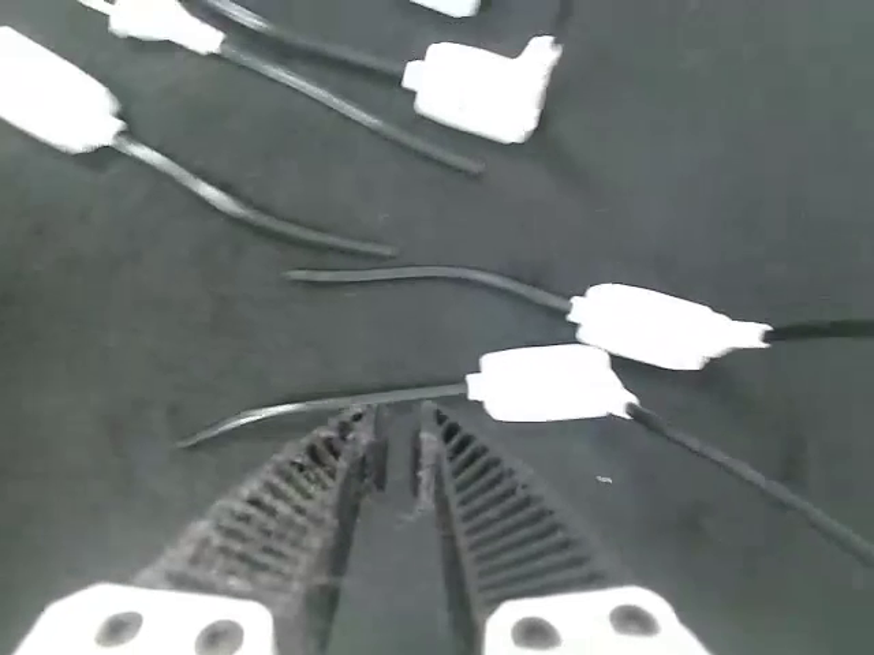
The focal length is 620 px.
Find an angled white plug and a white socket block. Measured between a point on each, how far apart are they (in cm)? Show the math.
Angled white plug: pixel (481, 90), depth ~ 27.3 cm
White socket block: pixel (55, 96), depth ~ 26.2 cm
Difference across the image ~ 18.1 cm
Depth difference = 27.3 - 26.2 = 1.1 cm
Distance = sqrt(difference across the image**2 + depth difference**2) = sqrt(18.1**2 + 1.1**2) = 18.1 cm
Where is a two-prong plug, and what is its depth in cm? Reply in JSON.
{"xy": [157, 22], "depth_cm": 26.7}
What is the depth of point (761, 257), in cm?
28.9
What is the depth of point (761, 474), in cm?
28.7
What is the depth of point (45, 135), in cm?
26.3
